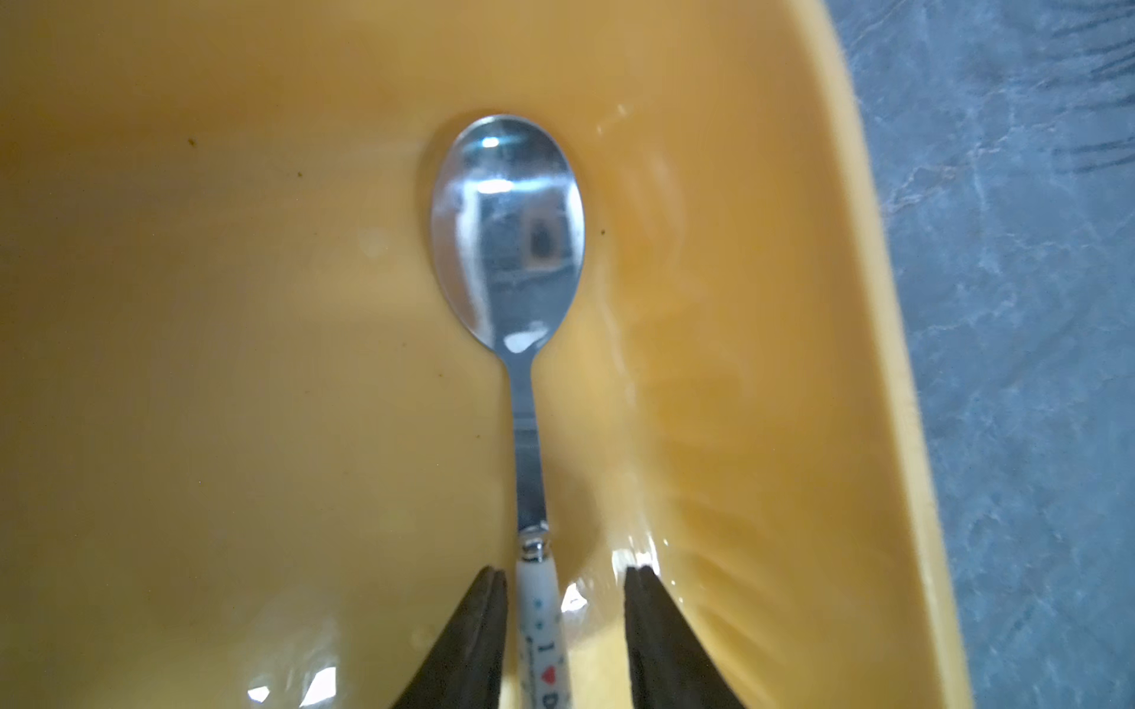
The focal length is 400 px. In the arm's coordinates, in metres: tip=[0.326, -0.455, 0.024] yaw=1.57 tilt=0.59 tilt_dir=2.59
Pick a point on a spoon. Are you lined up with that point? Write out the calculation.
Spoon: pixel (509, 233)
Spot straight below the gripper: (558, 575)
Error right in the image ≈ -0.012 m
Error up in the image ≈ 0.078 m
Image right, in the arm's axes = (cos(yaw), sin(yaw)) = (cos(1.57), sin(1.57)) = (0.001, 1.000)
Image up, in the arm's axes = (-sin(yaw), cos(yaw)) = (-1.000, 0.001)
Move = error right * image right + error up * image up = -0.012 * (0.001, 1.000) + 0.078 * (-1.000, 0.001) = (-0.078, -0.012) m
Target = tip + move = (0.326, -0.455) + (-0.078, -0.012) = (0.248, -0.467) m
Length of the move = sqrt((-0.078)^2 + (-0.012)^2) = 0.079 m
Lined up (within 0.02 m)? 0.079 >= 0.02, so no
